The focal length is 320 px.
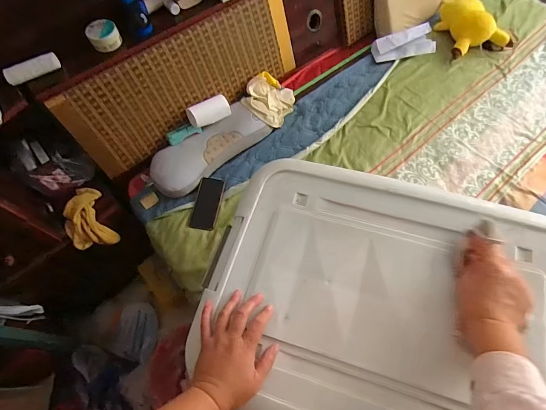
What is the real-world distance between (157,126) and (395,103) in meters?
0.814

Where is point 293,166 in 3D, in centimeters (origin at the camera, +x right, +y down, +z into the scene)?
(4.1, -7.7, 63.4)

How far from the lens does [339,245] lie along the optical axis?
561mm

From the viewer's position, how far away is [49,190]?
1015 mm

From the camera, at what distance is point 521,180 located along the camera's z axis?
966 mm

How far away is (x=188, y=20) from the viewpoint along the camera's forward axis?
3.138ft

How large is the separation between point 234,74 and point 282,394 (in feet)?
3.197

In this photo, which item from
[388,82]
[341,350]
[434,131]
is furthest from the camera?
[388,82]

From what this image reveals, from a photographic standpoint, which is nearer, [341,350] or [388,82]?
[341,350]

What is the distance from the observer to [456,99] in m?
1.125

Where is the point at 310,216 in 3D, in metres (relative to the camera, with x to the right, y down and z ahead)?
(0.070, 0.022, 0.591)

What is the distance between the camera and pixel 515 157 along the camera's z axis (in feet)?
3.278

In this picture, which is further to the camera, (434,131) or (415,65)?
(415,65)

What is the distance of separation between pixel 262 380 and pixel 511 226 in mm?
487

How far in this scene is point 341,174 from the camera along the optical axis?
62.0 centimetres

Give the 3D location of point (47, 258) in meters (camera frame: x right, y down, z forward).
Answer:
(-0.717, 0.173, 1.036)

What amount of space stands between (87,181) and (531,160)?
1389 millimetres

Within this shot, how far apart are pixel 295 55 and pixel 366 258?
92.4cm

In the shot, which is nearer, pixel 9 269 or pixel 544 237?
pixel 544 237

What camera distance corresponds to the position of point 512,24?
1.268 metres

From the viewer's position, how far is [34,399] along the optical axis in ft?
3.445

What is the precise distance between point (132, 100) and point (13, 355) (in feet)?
2.685

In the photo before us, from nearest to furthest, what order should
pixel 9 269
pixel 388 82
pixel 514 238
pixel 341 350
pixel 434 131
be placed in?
pixel 341 350, pixel 514 238, pixel 9 269, pixel 434 131, pixel 388 82
